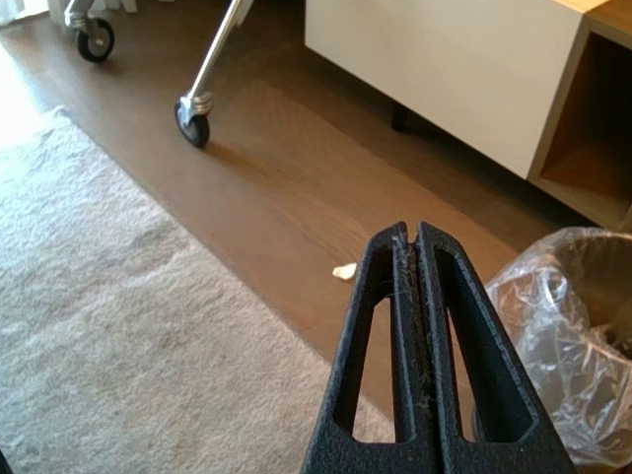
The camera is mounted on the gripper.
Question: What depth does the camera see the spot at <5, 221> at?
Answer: The picture puts the spot at <5, 221> at a depth of 117 cm.

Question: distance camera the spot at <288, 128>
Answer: From the lens, the spot at <288, 128> is about 140 cm away.

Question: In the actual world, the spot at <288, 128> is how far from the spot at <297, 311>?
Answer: The vector from the spot at <288, 128> to the spot at <297, 311> has a length of 50 cm.

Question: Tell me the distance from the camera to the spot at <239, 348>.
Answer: The spot at <239, 348> appears at a camera distance of 98 cm.

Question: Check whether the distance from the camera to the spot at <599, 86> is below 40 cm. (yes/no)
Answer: no

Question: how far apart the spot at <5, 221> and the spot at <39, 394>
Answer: The spot at <39, 394> lies at a distance from the spot at <5, 221> of about 39 cm.

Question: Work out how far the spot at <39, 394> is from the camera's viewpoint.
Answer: By my estimate, the spot at <39, 394> is 92 cm from the camera.

